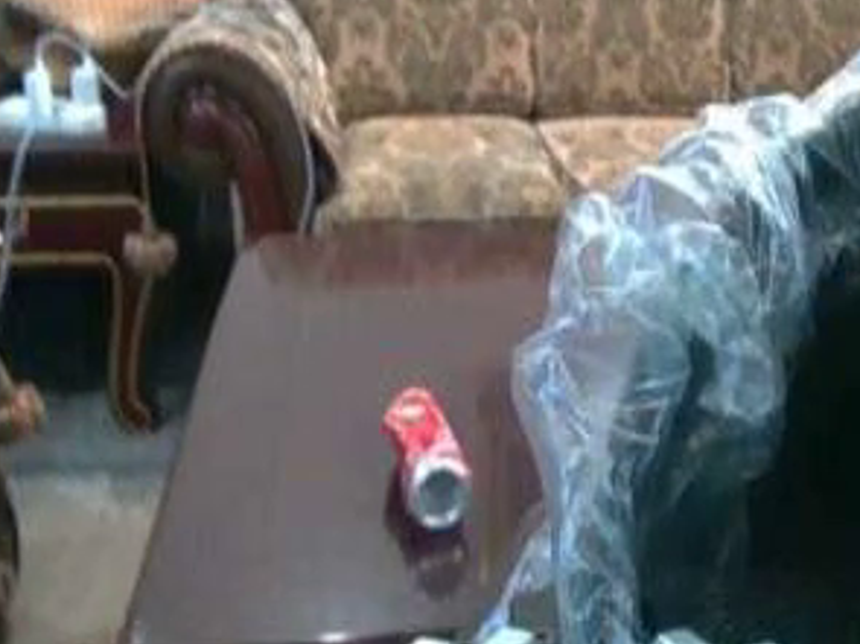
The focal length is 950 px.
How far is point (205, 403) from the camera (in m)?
1.071
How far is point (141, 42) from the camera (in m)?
2.145
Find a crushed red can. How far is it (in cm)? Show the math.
Location: (432, 467)
Edge pixels: (404, 392), (450, 528)
Size in the image = sqrt((450 - 404)**2 + (528 - 392)**2) = 144 px
Real size ~ 13.7 cm
Depth = focal length * real size / size in the image = 950 * 13.7 / 144 = 90.4 cm
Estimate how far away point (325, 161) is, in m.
1.947
